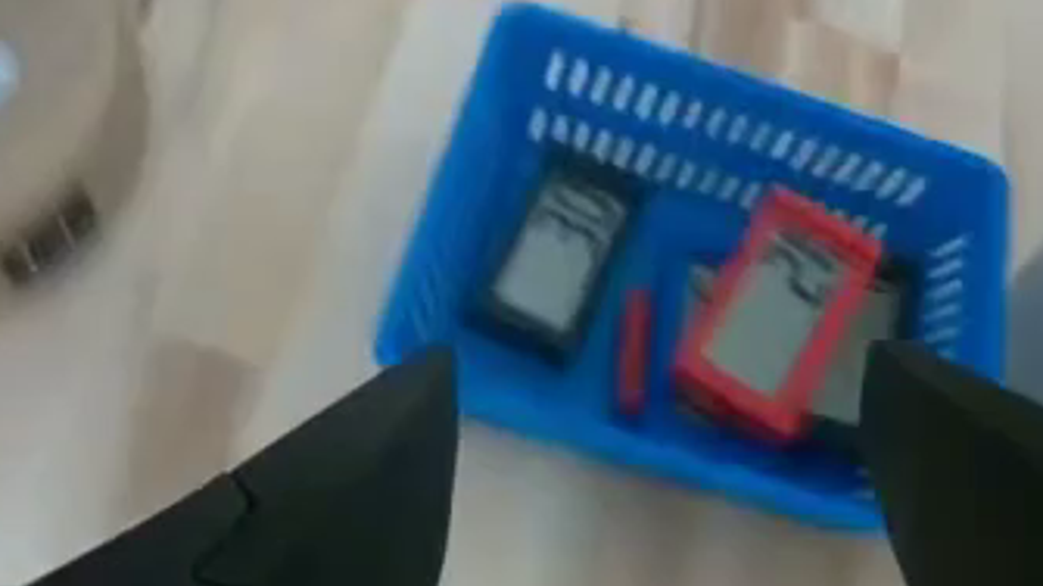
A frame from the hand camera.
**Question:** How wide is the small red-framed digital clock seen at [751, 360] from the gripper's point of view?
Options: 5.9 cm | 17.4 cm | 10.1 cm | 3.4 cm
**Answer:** 3.4 cm

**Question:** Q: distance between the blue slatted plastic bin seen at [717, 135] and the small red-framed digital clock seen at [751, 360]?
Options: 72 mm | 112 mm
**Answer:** 72 mm

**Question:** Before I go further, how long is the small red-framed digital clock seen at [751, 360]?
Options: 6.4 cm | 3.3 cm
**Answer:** 6.4 cm

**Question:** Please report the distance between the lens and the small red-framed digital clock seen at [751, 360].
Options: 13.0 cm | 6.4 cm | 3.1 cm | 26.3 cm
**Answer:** 26.3 cm

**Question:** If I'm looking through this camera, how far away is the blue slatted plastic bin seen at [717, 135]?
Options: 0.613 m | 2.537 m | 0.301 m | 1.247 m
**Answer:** 0.301 m

